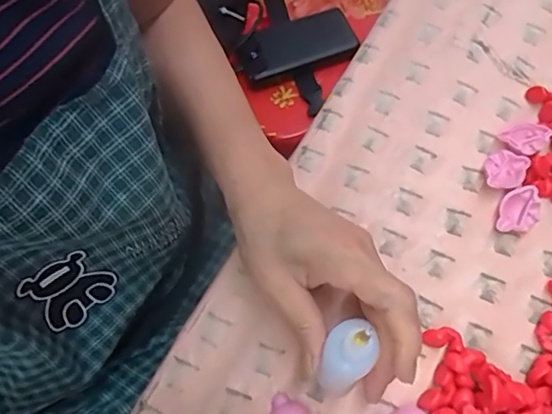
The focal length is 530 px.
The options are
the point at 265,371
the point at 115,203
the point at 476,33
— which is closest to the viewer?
the point at 115,203

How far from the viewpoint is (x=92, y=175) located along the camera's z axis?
279mm

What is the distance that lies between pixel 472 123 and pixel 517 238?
9.7cm

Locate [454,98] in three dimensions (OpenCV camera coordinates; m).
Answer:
(0.143, -0.086, 0.416)

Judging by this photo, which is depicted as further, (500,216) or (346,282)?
(500,216)

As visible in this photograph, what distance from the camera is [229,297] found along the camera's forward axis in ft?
1.177

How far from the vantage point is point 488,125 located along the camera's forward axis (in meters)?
0.405

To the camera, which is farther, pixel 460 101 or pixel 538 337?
pixel 460 101

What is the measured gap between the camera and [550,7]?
0.447 metres

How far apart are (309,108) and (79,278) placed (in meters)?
0.443

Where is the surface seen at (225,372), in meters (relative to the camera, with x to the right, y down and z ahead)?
(-0.032, 0.106, 0.341)

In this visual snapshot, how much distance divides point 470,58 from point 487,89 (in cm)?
3.1

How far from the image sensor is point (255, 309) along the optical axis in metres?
0.356

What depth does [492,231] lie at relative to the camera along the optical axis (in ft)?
1.229

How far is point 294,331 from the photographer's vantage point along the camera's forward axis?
0.318 m

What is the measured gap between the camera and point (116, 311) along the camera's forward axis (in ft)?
1.214

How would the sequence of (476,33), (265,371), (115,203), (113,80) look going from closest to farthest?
(113,80) < (115,203) < (265,371) < (476,33)

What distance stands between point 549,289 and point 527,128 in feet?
0.404

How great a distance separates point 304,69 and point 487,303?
0.459 meters

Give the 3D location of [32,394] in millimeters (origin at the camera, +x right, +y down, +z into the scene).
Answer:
(-157, 122, 353)

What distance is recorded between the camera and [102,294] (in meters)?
0.356

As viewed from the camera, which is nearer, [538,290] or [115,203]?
[115,203]

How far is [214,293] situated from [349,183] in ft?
0.413
